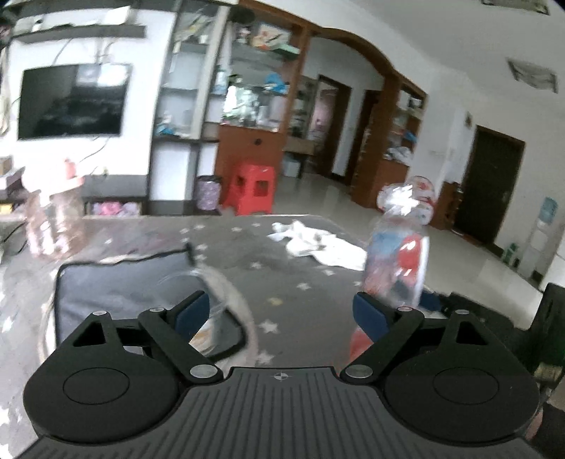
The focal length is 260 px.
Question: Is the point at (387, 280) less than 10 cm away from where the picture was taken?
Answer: No.

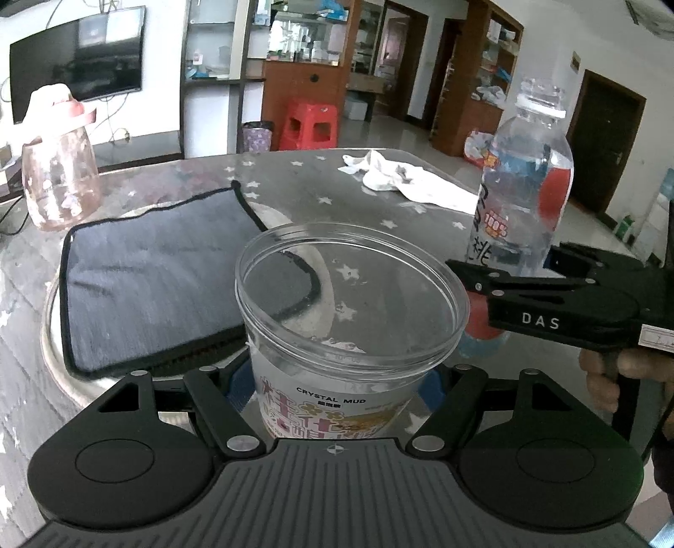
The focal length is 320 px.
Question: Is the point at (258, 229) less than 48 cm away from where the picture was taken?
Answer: Yes.

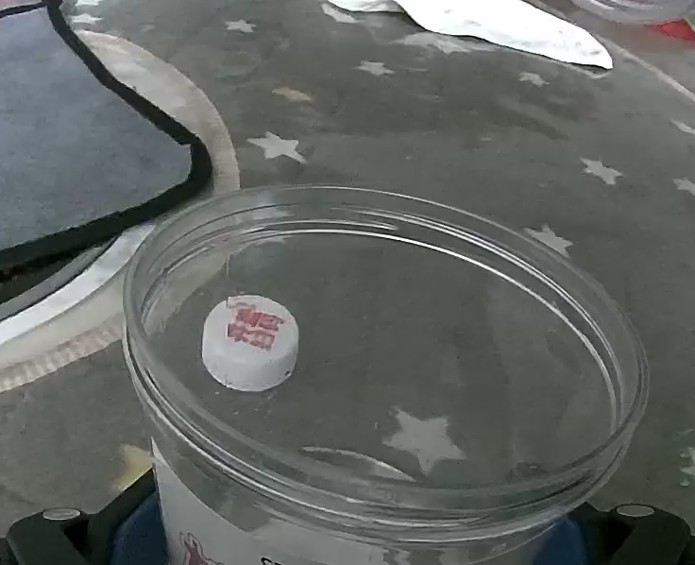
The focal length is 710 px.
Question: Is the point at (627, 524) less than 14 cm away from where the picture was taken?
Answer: Yes.

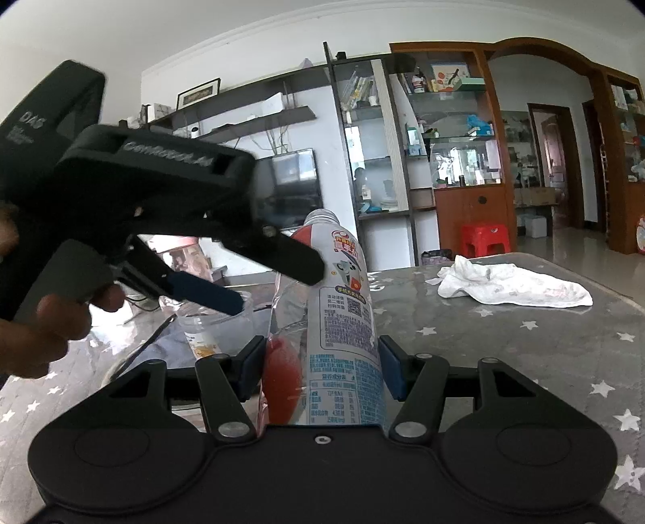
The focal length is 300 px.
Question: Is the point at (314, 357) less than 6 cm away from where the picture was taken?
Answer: No.

